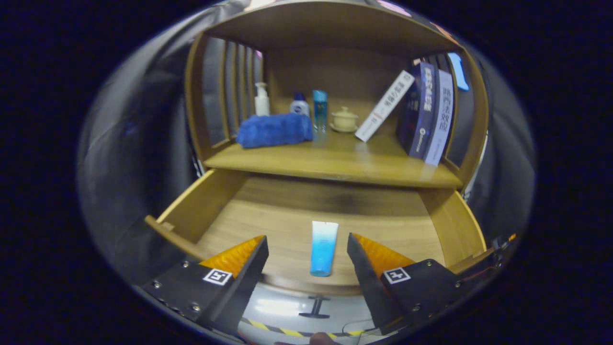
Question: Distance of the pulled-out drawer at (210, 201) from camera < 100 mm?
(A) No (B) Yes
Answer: A

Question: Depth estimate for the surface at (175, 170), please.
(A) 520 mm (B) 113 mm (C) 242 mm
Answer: A

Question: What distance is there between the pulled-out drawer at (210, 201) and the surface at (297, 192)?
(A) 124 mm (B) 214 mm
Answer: B

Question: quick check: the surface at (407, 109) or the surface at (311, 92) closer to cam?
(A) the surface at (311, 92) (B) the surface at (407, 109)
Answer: B

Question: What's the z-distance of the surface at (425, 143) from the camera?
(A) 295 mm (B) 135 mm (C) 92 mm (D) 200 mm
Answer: A

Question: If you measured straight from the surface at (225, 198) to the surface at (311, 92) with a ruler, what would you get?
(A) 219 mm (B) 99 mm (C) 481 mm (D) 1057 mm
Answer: C

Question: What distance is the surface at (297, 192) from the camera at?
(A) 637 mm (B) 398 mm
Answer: B

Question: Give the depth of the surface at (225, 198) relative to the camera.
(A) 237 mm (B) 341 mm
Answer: B

